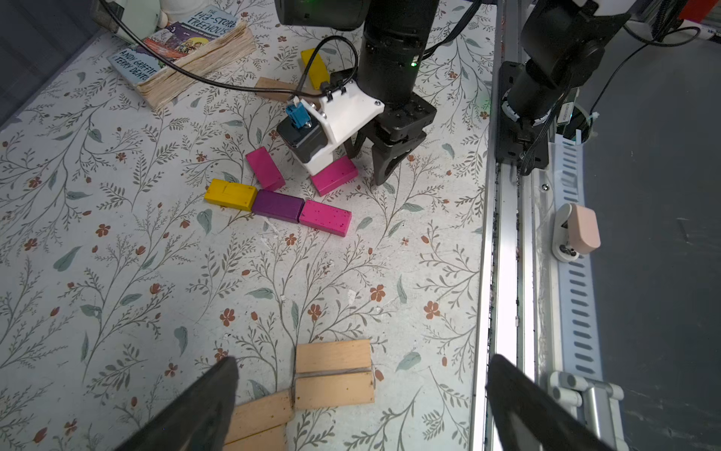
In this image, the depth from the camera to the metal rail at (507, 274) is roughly 11.9 in.
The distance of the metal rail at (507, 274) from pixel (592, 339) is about 4.0 in.
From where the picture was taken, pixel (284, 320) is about 10.9 in away.
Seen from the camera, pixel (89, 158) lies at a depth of 14.0 in.
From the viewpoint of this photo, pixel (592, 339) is 10.8 in away.
